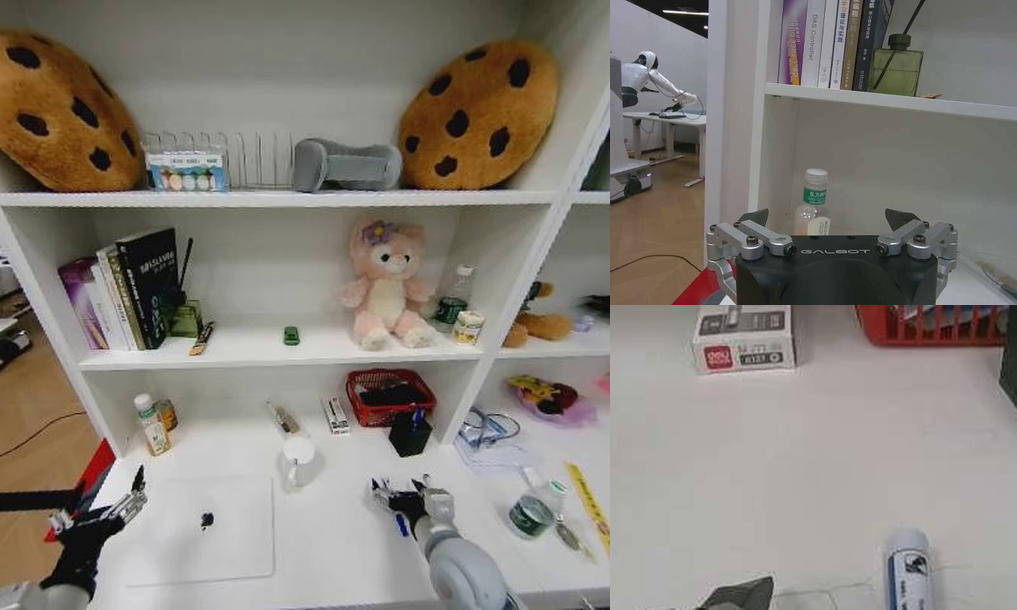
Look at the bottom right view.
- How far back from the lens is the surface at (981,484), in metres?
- Roughly 0.264 metres.
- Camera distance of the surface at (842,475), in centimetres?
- Roughly 27.7 centimetres.
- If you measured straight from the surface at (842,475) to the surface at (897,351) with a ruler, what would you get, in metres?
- Roughly 0.119 metres.
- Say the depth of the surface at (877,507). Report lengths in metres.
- Roughly 0.259 metres.
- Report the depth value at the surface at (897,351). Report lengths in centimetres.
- Roughly 36.2 centimetres.
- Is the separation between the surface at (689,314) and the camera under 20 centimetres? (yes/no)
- No.
